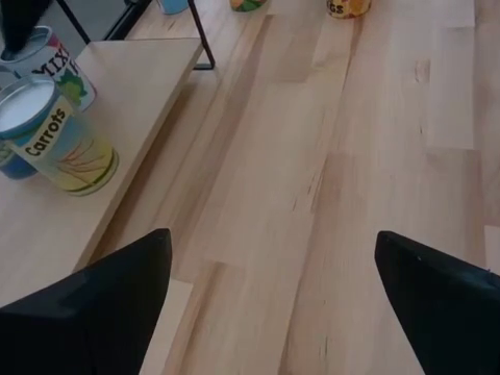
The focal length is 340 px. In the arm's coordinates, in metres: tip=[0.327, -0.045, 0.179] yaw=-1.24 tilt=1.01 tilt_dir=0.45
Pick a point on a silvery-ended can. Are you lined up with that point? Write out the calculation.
Silvery-ended can: at (31, 116)
Where the gripper would land if lowered vertically: (313, 362)
Error right in the picture ≈ -0.193 m
Error up in the picture ≈ 0.156 m
Picture right, in the arm's axes = (cos(yaw), sin(yaw)) = (cos(-1.24), sin(-1.24)) = (0.325, -0.946)
Picture up, in the arm's axes = (-sin(yaw), cos(yaw)) = (0.946, 0.325)
Move = error right × picture right + error up × picture up = -0.193 × (0.325, -0.946) + 0.156 × (0.946, 0.325) = (0.085, 0.233) m
Goal = tip + move = (0.327, -0.045) + (0.085, 0.233) = (0.412, 0.188) m
Distance to move = √(0.085² + 0.233²) = 0.248 m
Lined up (within 0.02 m)? 0.248 ≥ 0.02, so no
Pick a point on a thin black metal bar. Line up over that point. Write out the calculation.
Thin black metal bar: at (211, 63)
Where the gripper would land if lowered vertically: (313, 362)
Error right in the picture ≈ -0.095 m
Error up in the picture ≈ 0.375 m
Picture right, in the arm's axes = (cos(yaw), sin(yaw)) = (cos(-1.24), sin(-1.24)) = (0.325, -0.946)
Picture up, in the arm's axes = (-sin(yaw), cos(yaw)) = (0.946, 0.325)
Move = error right × picture right + error up × picture up = -0.095 × (0.325, -0.946) + 0.375 × (0.946, 0.325) = (0.324, 0.212) m
Goal = tip + move = (0.327, -0.045) + (0.324, 0.212) = (0.651, 0.167) m
Distance to move = √(0.324² + 0.212²) = 0.387 m
Lined up before the move (within 0.02 m)? 0.387 ≥ 0.02, so no
